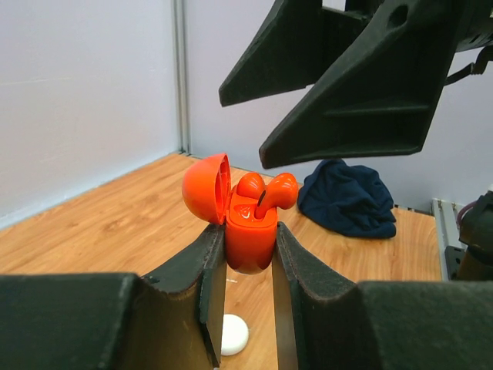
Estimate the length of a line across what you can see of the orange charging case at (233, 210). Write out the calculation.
Real span ~ 4.9 cm
Endpoints: (198, 161), (270, 262)
Span in the image = sqrt((270 - 198)**2 + (262 - 161)**2) = 124 px
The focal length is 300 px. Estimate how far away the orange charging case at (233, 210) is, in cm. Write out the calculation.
Depth = focal length * real span / span in the image = 300 * 4.9 / 124 = 11.9 cm
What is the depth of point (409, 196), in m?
0.748
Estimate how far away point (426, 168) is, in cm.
70.6
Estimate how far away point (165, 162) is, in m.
0.849
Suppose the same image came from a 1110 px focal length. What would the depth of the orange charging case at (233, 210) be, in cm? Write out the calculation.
Depth = focal length * real span / span in the image = 1110 * 4.9 / 124 = 43.9 cm
